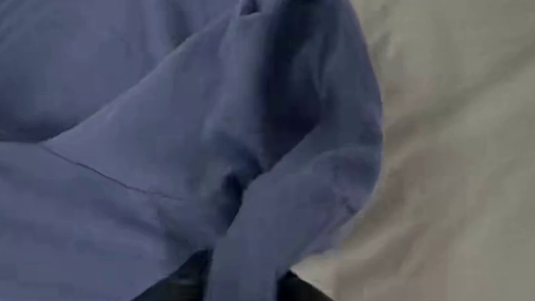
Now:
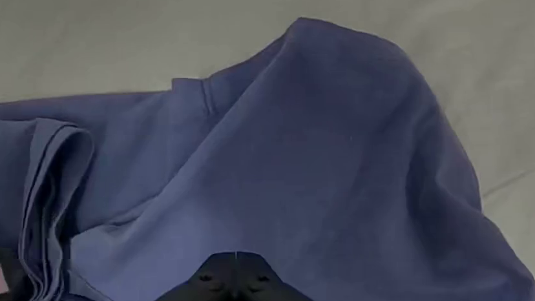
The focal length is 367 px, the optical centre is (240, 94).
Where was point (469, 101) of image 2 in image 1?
[435, 249]
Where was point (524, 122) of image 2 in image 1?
[489, 273]
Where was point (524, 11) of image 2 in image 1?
[522, 143]
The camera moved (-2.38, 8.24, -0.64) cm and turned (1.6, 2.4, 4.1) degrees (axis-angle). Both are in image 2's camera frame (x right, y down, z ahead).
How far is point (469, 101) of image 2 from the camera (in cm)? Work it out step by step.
Match in image 1: (435, 249)
Lens distortion: too large to triangulate
Depth ≈ 18.8 cm
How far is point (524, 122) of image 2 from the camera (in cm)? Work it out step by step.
Match in image 1: (489, 273)
Lens distortion: too large to triangulate
Depth ≈ 17.6 cm
